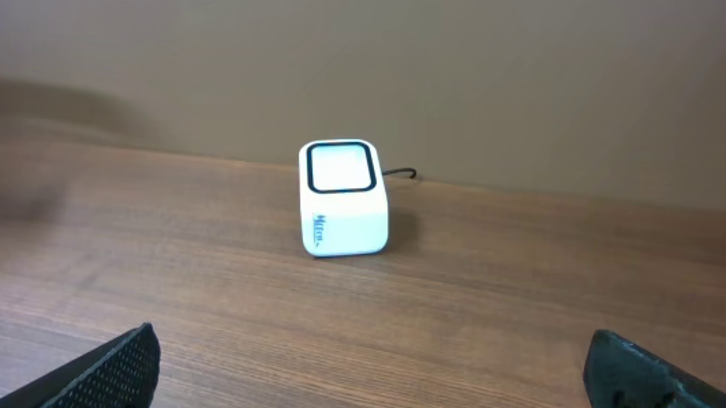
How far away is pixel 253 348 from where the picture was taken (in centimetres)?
35.4

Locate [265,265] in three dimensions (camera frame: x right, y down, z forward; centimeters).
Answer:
(-9.9, 6.2, 45.6)

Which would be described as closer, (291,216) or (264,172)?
(291,216)

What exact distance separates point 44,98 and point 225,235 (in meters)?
0.527

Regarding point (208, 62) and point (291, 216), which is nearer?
point (291, 216)

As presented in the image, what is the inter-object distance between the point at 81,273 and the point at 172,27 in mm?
383

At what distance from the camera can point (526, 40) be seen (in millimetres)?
524

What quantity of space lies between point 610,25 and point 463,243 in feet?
0.996

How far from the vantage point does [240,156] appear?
0.716 metres

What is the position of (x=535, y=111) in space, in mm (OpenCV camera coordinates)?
(222, -119, 559)

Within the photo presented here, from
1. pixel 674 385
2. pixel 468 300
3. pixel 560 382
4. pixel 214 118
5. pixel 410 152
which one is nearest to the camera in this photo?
pixel 674 385

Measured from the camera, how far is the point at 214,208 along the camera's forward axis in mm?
568

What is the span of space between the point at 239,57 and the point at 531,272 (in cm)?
48.8

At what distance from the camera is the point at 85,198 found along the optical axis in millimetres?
594

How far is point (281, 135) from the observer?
67.8 cm

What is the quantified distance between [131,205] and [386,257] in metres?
0.347

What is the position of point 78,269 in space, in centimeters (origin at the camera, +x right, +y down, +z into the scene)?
(-28.7, 6.6, 45.2)

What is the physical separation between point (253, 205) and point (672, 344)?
18.24 inches

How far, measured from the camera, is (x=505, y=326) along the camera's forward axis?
1.225 feet

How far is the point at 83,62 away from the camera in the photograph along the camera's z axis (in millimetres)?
715

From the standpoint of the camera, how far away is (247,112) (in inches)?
26.56

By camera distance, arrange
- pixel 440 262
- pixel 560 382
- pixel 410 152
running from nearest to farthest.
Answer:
pixel 560 382 → pixel 440 262 → pixel 410 152

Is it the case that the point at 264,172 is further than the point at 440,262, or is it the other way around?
the point at 264,172
